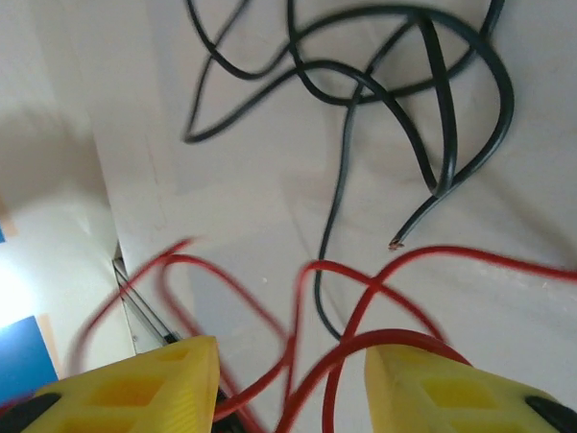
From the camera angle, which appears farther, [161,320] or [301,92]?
[161,320]

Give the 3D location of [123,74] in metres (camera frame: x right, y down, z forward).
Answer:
(-0.146, -0.126, 0.333)

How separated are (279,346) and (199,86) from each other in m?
0.170

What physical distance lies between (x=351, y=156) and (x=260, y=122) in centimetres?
6.2

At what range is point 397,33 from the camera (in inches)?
4.65

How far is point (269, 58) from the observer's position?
0.174 meters

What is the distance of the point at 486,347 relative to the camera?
12.7 cm

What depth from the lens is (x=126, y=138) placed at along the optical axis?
0.377m

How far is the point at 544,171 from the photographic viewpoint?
0.100 m

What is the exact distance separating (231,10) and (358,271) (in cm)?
14.0

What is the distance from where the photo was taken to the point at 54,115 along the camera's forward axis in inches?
19.87

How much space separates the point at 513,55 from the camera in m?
0.098

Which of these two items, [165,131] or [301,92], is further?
[165,131]

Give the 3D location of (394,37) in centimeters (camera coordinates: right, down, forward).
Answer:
(3.3, -5.7, 11.9)

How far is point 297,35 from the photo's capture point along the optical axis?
0.153 meters

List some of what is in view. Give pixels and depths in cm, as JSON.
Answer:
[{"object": "bench", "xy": [222, 180], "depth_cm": 24.3}]

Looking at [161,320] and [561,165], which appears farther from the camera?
[161,320]

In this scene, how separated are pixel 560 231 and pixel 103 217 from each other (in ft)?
1.980
